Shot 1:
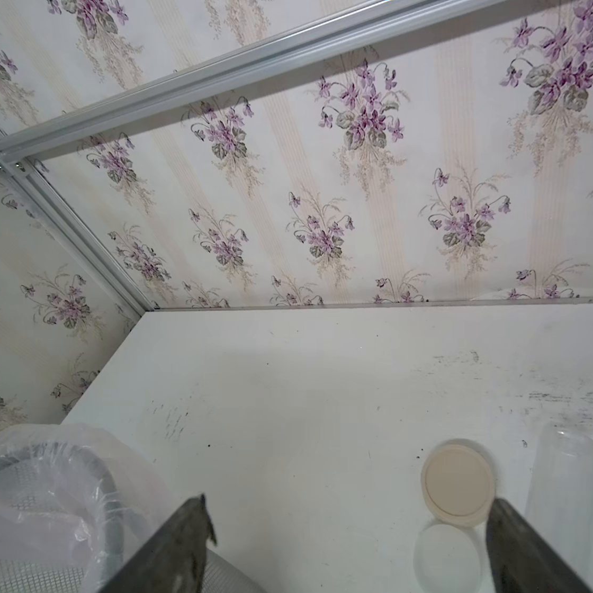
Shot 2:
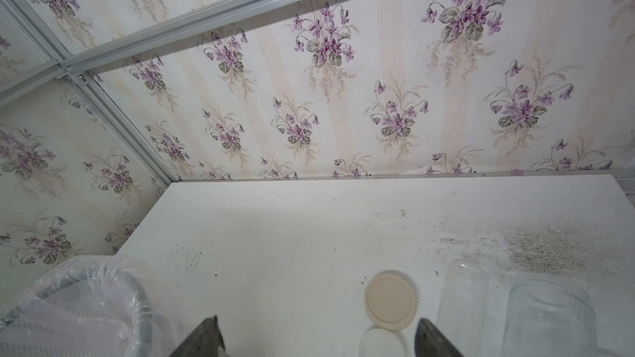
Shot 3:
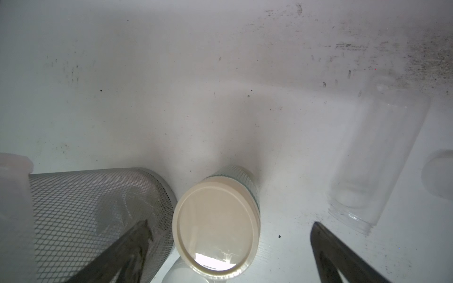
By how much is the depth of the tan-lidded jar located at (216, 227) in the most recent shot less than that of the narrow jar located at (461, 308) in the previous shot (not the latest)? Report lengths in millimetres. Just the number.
239

